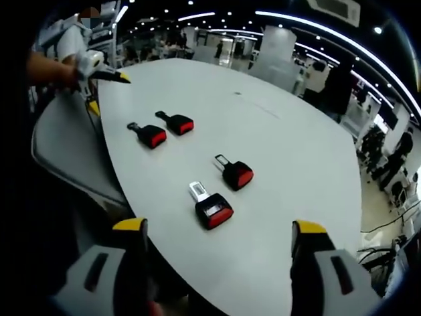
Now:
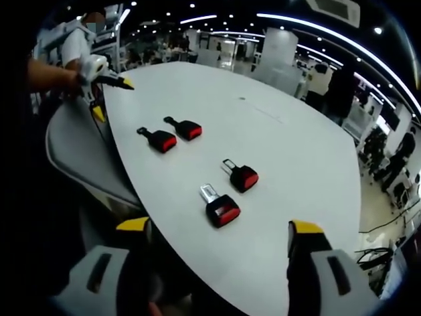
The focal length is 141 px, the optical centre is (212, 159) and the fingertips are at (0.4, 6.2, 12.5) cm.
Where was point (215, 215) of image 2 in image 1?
[205, 216]
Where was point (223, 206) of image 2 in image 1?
[214, 206]
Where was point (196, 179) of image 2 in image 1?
[186, 176]
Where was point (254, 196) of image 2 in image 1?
[248, 194]
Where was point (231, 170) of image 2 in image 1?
[224, 166]
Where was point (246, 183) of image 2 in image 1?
[240, 180]
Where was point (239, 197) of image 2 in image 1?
[232, 196]
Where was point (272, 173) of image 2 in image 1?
[267, 169]
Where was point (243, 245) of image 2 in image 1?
[237, 248]
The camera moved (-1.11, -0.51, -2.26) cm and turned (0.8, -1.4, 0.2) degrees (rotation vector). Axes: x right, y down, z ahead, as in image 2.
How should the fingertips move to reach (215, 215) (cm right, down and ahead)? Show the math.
Match in image 1: (205, 216)
Lens distortion: small
Without the rotation = (205, 216) rotated by (-0.8, 1.4, -0.2) degrees = (209, 218)
Parallax in x = 209 - 215 = -6 px, too small to triangulate
Depth ≈ 22.5 cm
Right of the camera ≈ 0.5 cm
Down from the camera ≈ 9.5 cm
Offset = (right, down, depth) - fingertips = (0.5, 9.5, 22.5) - (0.4, 6.2, 12.5) = (0.1, 3.3, 10.0) cm
Between the fingers? no
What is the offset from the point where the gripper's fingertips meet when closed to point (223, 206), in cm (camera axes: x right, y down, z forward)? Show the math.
Match in image 1: (214, 206)
Lens distortion: small
Without the rotation = (214, 206) rotated by (-0.8, 1.4, -0.2) degrees = (218, 208)
Parallax in x = 218 - 223 = -5 px, too small to triangulate
Depth ≈ 23.4 cm
Right of the camera ≈ 2.0 cm
Down from the camera ≈ 8.2 cm
Offset = (right, down, depth) - fingertips = (2.0, 8.2, 23.4) - (0.4, 6.2, 12.5) = (1.6, 2.0, 10.9) cm
Between the fingers? no
